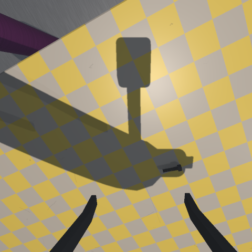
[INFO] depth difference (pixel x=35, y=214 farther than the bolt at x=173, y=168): 6.3 cm
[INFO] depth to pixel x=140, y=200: 24.1 cm
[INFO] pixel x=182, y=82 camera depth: 17.9 cm
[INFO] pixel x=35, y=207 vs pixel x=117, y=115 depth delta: 6.6 cm
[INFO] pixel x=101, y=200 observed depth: 24.9 cm
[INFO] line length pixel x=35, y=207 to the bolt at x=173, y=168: 23.3 cm
